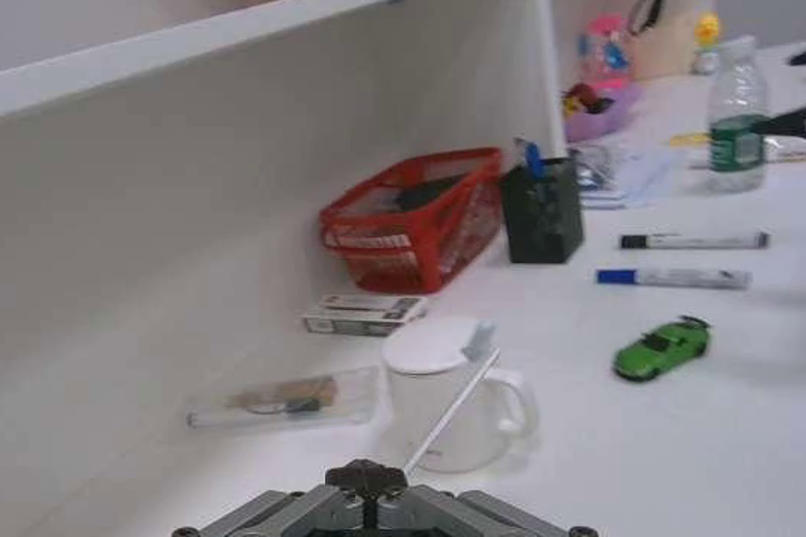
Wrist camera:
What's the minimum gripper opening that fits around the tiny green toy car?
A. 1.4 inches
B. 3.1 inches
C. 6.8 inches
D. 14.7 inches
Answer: A
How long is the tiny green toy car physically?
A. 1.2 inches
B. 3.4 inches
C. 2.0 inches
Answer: B
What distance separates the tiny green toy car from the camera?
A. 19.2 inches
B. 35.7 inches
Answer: A
